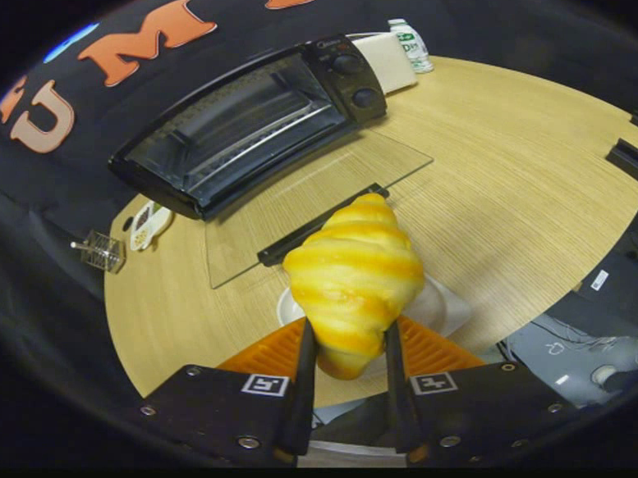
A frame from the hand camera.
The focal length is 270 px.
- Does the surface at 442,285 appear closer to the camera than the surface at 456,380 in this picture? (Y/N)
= N
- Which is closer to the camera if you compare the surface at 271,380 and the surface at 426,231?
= surface at 271,380
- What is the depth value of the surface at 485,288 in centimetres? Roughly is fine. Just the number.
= 19
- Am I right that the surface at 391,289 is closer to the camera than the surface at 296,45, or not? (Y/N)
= Y
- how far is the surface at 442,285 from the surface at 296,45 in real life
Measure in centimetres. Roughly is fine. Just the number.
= 34
